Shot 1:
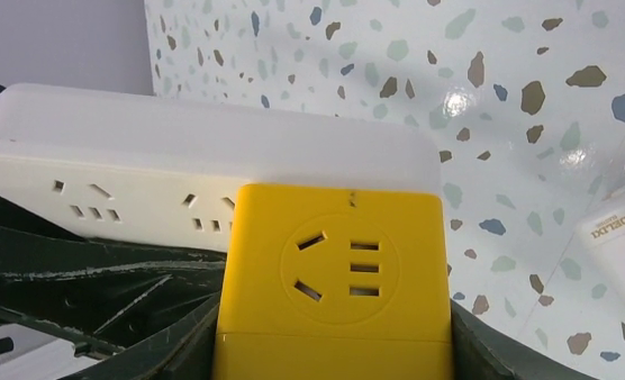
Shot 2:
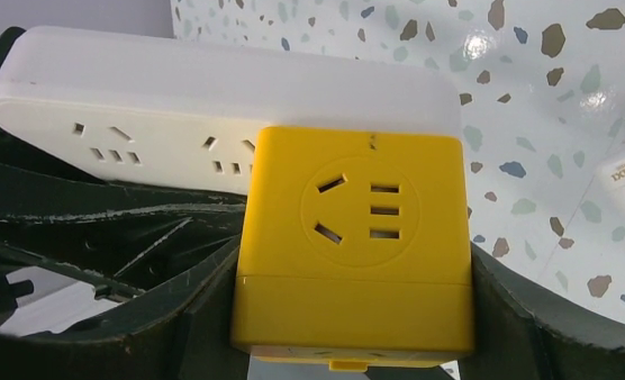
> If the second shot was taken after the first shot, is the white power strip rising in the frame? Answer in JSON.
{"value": "yes"}
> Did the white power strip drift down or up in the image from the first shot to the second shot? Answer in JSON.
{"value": "up"}
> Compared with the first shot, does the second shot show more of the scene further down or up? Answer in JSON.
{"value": "down"}
